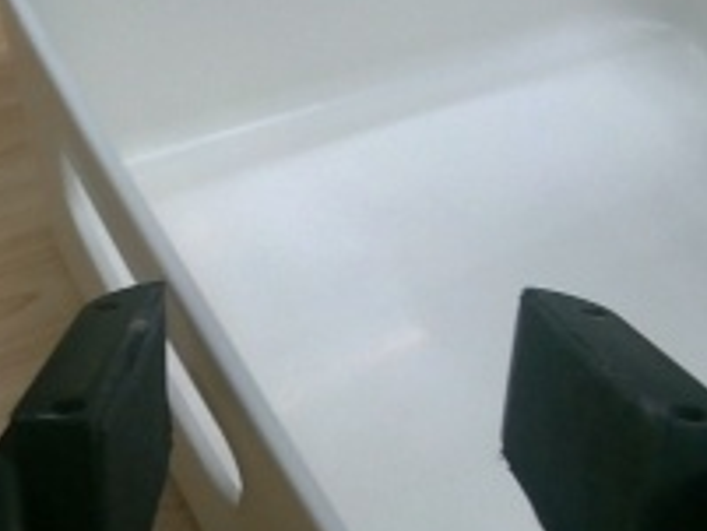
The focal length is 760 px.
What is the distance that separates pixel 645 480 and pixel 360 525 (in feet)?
0.372

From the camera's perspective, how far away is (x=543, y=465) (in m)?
0.097

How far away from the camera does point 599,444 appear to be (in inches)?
3.29

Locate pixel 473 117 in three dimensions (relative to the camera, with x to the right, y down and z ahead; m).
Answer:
(0.040, -0.050, 0.271)

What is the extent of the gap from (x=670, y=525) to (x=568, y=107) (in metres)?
0.229

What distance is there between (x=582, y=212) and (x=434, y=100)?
0.205 feet

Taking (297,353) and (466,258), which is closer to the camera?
(297,353)

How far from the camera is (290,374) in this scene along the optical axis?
197 millimetres

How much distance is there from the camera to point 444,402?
0.666ft

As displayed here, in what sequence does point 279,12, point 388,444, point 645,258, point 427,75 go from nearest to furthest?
point 388,444 → point 279,12 → point 645,258 → point 427,75

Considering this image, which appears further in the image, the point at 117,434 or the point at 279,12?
the point at 279,12

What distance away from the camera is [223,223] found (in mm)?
220

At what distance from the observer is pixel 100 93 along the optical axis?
205 mm

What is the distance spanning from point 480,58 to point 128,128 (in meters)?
0.135

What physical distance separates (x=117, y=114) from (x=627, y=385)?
17.2 centimetres

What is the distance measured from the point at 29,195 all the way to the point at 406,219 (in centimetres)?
11.1

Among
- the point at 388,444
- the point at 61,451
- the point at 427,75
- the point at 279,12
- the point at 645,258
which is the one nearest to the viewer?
the point at 61,451

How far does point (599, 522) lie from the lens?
0.083 metres

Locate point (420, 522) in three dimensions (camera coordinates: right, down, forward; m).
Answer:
(0.016, 0.062, 0.182)

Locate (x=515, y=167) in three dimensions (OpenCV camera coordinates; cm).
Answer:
(5.2, -3.2, 26.1)

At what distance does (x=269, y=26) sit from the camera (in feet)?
0.737

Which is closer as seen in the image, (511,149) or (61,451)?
(61,451)

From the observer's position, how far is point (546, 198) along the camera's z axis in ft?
0.840
